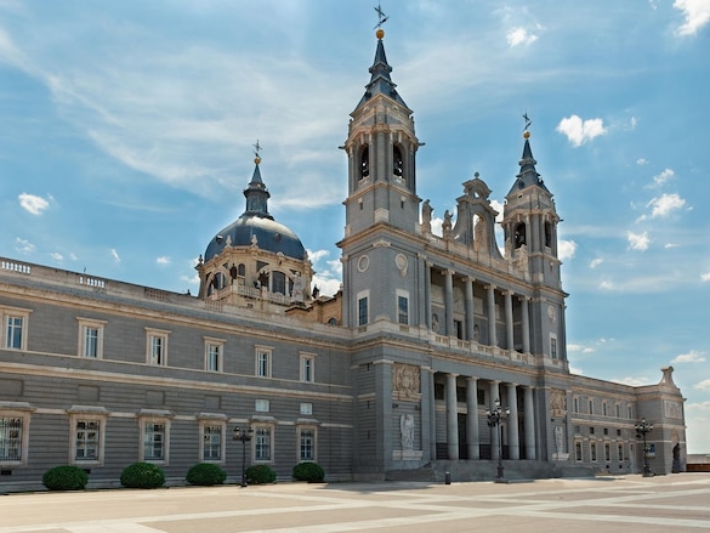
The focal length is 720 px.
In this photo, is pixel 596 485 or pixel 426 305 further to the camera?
pixel 426 305

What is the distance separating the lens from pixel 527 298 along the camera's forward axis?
215 feet

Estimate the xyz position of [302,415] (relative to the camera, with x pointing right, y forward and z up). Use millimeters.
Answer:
(-3393, 47040, -9715)

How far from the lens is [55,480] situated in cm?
3340

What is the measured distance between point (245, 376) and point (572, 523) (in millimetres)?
28835

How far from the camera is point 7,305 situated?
34.9m

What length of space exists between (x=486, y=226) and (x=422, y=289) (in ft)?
43.4

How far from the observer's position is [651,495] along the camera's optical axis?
1226 inches

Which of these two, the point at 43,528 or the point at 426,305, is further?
the point at 426,305

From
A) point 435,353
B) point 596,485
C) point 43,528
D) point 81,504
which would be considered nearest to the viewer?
point 43,528

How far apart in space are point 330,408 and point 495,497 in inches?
814

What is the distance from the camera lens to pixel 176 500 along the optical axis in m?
26.7

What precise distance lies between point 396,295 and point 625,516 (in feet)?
102

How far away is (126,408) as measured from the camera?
3848 cm

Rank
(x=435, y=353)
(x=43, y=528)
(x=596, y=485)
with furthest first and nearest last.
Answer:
(x=435, y=353), (x=596, y=485), (x=43, y=528)

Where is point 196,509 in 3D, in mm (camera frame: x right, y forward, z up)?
(-5017, 22853, -7662)

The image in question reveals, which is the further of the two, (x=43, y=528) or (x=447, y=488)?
(x=447, y=488)

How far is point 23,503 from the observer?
25.6m

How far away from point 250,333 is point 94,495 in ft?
54.1

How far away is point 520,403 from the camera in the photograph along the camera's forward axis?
64.4 meters

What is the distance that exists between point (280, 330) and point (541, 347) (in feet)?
92.3

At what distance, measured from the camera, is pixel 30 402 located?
35.2 metres

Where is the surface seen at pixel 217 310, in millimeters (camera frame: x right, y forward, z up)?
(-8382, 44251, -2672)
